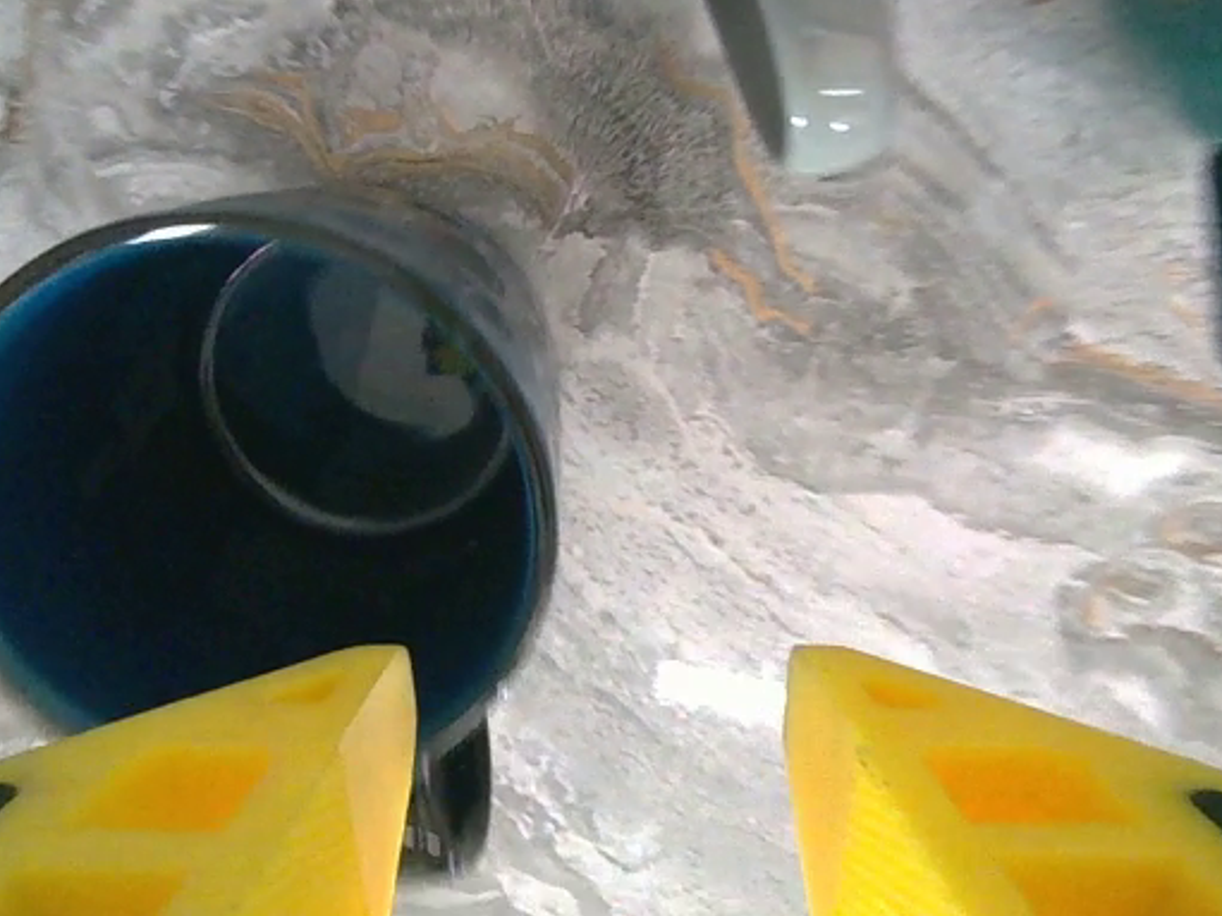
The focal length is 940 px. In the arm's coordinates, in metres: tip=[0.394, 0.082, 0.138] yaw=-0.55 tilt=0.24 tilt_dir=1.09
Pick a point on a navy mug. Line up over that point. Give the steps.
Navy mug: pixel (242, 438)
Going straight down, the gripper lands at: (607, 389)
Gap right in the image ≈ -0.081 m
Gap up in the image ≈ -0.010 m
Image right, in the arm's axes = (cos(yaw), sin(yaw)) = (cos(-0.55), sin(-0.55)) = (0.853, -0.523)
Image up, in the arm's axes = (-sin(yaw), cos(yaw)) = (0.523, 0.853)
Move = gap right × image right + gap up × image up = -0.081 × (0.853, -0.523) + (-0.010) × (0.523, 0.853) = (-0.074, 0.034) m
Target = tip + move = (0.394, 0.082) + (-0.074, 0.034) = (0.320, 0.116) m
Length of the move = √((-0.074)² + 0.034²) = 0.081 m
Already lined up (within 0.02 m)? 0.081 ≥ 0.02, so no
